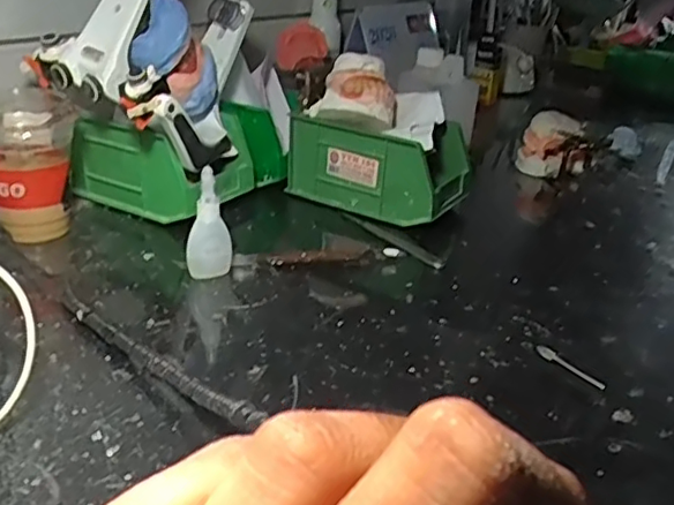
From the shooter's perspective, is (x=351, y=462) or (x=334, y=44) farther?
(x=334, y=44)

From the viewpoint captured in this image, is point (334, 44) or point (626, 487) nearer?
point (626, 487)

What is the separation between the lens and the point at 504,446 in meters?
0.093

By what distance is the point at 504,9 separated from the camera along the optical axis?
1442 millimetres

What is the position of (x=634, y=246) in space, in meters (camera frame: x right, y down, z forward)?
(0.292, -0.006, 0.651)

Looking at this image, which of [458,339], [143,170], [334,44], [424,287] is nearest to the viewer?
[458,339]

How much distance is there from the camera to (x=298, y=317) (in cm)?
48.7

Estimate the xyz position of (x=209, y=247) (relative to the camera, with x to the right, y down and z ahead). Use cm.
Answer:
(-10.0, -0.4, 52.1)

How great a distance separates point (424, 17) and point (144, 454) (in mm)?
951

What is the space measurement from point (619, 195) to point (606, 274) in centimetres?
23.3

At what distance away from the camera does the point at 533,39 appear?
1455mm

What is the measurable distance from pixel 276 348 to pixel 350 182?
265 mm

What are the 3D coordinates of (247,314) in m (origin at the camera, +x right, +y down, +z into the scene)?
(-0.065, 0.045, 0.483)

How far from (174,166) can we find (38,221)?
4.79 inches

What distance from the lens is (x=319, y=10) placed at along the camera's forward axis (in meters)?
0.922

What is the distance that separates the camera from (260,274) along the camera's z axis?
54.7cm

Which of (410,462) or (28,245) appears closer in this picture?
(410,462)

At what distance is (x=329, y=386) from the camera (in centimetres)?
41.3

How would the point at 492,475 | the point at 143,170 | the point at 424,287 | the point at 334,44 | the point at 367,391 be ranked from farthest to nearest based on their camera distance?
the point at 334,44
the point at 143,170
the point at 424,287
the point at 367,391
the point at 492,475

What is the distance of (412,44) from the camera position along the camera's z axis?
107.9 centimetres

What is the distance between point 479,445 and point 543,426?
33.0 cm

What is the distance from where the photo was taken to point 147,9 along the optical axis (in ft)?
1.789

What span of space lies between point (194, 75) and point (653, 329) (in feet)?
1.436
